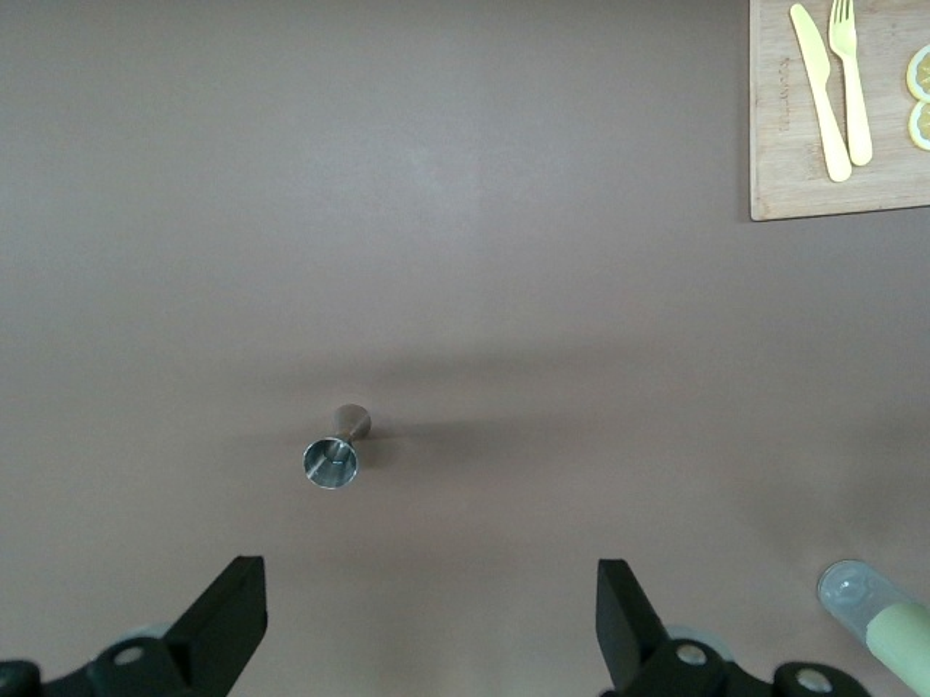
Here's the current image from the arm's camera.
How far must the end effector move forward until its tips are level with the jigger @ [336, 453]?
About 13.5 in
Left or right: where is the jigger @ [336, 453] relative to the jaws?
Left
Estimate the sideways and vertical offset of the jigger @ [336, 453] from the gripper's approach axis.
4.4 in to the left, then 2.3 in down
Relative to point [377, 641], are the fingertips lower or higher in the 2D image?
Higher
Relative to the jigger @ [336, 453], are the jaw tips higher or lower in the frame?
Lower
